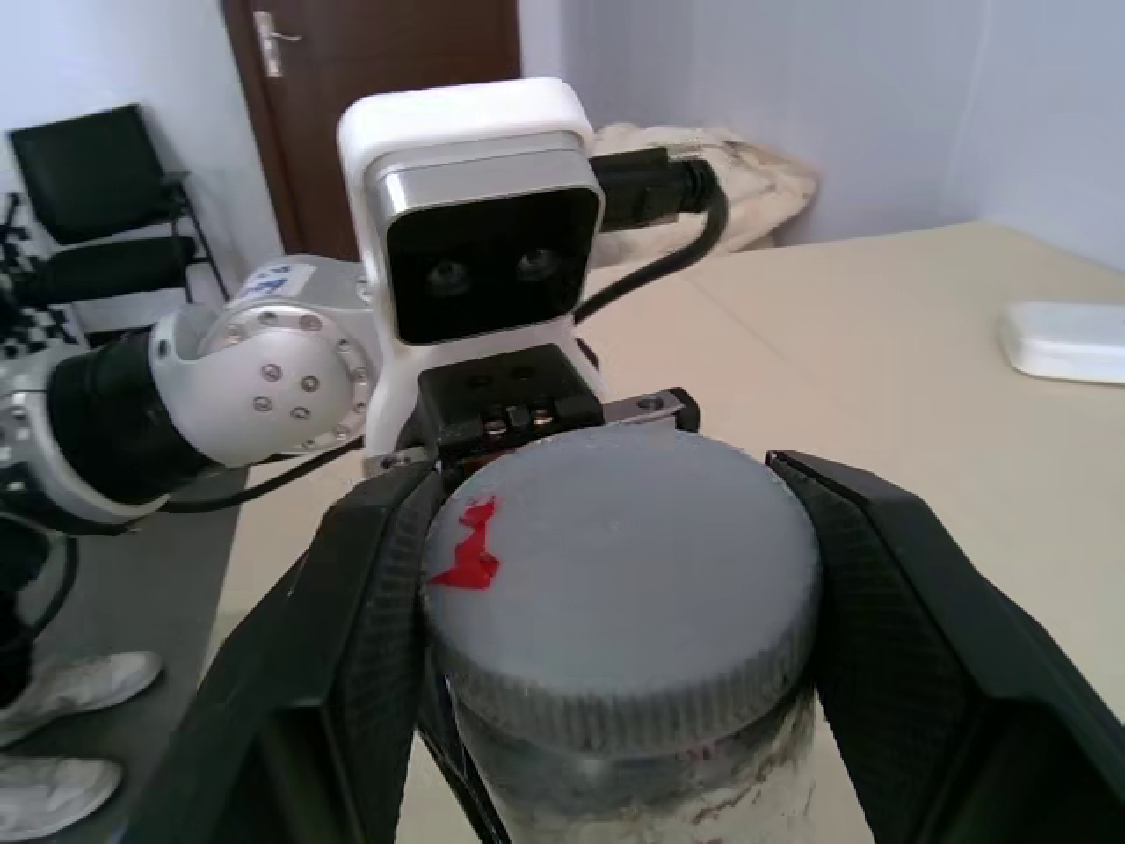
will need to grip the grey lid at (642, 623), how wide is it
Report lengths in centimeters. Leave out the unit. 4.5
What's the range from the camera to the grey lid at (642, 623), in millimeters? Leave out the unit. 73
